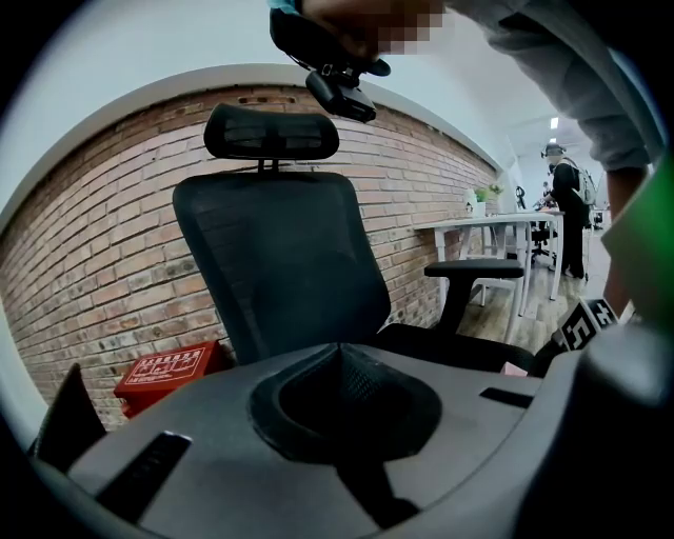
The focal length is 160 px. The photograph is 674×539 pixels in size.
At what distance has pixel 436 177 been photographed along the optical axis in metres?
0.89

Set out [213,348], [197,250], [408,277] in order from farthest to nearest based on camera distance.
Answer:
[408,277] → [213,348] → [197,250]

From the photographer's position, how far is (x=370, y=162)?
0.67m

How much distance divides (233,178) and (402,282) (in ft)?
2.87

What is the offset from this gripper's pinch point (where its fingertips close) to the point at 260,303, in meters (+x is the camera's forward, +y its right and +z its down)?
(0.243, -0.185, 0.033)

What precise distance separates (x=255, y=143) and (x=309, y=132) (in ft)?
0.54

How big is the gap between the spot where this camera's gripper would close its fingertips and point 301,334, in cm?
31.0

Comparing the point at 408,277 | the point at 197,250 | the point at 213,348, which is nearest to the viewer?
the point at 197,250

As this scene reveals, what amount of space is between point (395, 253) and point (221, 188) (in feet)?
2.53

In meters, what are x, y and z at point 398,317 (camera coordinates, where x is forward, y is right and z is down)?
(0.849, 0.369, 0.288)

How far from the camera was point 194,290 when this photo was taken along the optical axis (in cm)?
43.7

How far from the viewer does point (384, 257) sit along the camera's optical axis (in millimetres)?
758

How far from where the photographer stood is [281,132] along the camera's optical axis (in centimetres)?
36.0

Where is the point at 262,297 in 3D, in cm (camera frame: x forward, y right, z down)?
(35.7, -17.3, 7.2)

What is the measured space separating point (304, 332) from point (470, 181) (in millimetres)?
1800

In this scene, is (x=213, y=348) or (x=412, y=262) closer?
(x=213, y=348)

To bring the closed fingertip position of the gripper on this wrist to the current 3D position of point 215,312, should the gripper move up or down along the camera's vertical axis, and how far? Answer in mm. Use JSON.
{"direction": "down", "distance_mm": 104}

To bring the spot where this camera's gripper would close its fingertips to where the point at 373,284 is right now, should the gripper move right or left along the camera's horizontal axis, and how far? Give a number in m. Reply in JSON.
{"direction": "right", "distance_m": 0.120}

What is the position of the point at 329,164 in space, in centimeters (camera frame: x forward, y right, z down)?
(59.6, -2.3, -43.4)

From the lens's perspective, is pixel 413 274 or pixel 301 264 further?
pixel 413 274

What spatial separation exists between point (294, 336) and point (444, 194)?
1.27m

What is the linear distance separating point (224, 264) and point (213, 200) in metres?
0.18

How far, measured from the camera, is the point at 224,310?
0.31 metres

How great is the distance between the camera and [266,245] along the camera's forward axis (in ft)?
1.26

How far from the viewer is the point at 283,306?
0.38 metres

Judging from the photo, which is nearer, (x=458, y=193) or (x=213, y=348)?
(x=213, y=348)

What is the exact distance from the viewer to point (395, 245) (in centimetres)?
77.9
